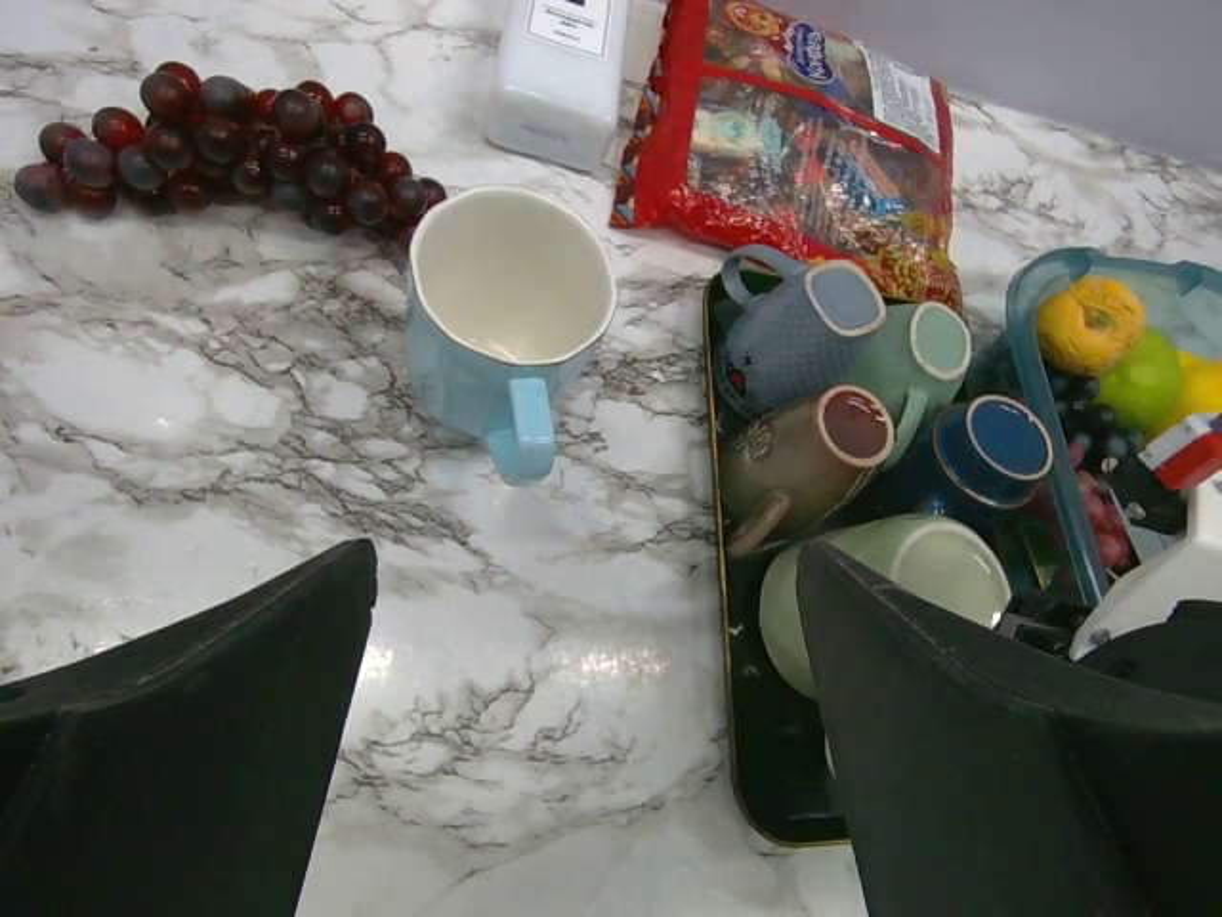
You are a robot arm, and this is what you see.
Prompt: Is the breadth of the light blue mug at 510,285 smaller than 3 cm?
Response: no

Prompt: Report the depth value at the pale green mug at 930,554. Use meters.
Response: 0.320

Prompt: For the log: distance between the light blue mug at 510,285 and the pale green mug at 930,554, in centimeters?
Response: 21.6

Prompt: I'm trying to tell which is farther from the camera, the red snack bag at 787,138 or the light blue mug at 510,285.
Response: red snack bag

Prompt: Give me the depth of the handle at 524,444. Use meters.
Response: 0.286

